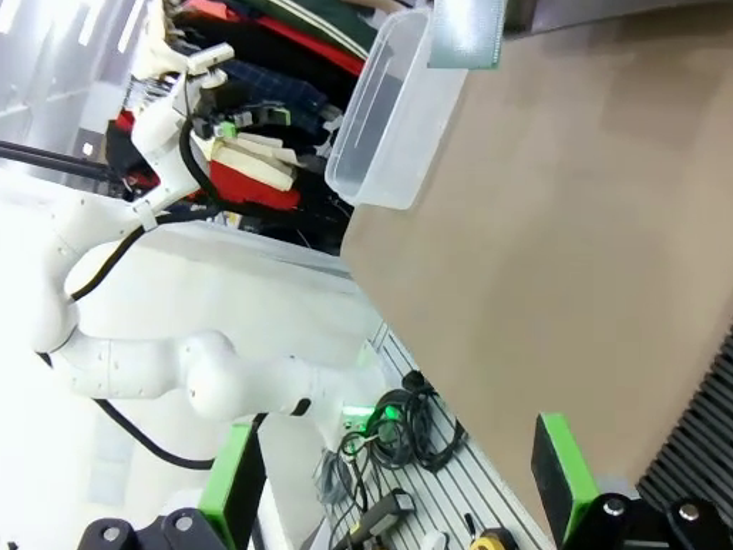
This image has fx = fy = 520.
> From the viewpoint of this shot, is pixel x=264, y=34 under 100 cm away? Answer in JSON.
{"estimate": false}
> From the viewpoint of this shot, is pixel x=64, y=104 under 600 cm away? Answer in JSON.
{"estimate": true}
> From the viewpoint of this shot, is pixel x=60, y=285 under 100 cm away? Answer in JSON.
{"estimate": true}
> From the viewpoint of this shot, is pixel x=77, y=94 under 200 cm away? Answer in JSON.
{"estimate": false}
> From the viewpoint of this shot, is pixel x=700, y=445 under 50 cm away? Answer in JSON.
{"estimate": true}
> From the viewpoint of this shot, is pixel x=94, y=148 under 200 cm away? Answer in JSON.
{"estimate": false}
